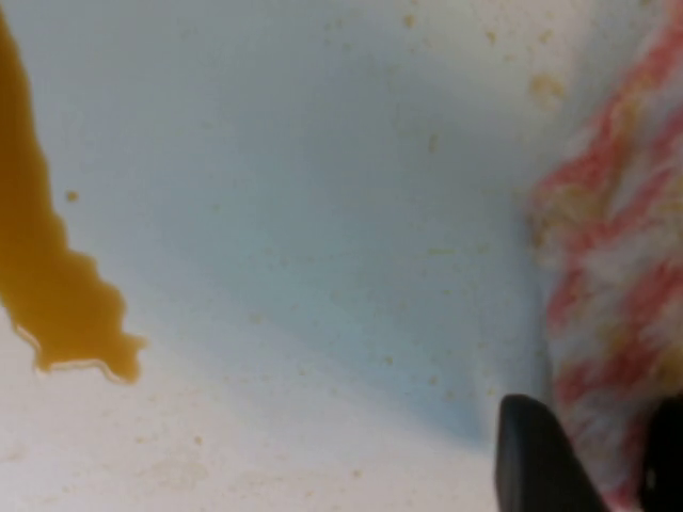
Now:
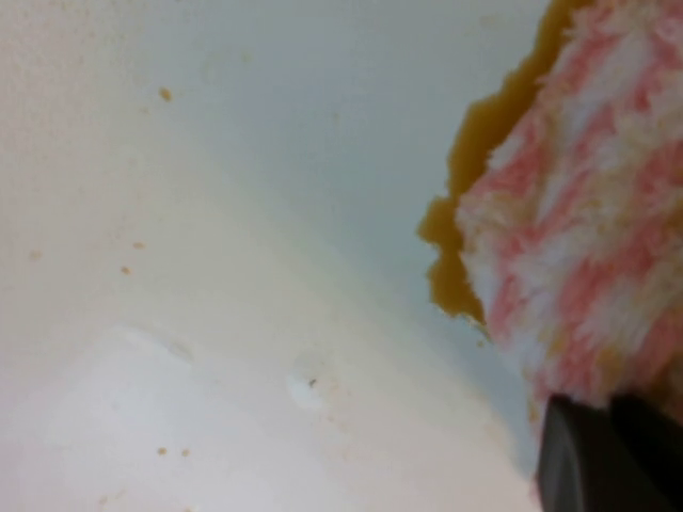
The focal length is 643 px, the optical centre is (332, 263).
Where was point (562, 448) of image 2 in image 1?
on the gripper
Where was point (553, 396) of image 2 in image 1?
on the gripper
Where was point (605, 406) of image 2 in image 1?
on the gripper
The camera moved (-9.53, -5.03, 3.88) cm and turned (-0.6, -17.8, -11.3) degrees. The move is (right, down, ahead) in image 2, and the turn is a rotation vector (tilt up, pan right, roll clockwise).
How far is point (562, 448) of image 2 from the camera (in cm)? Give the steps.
In image 1: it moves with the camera, so can't triangulate
Depth: about 10.2 cm
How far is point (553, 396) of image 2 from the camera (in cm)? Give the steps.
In image 1: it moves with the camera, so can't triangulate
Depth: about 11.4 cm
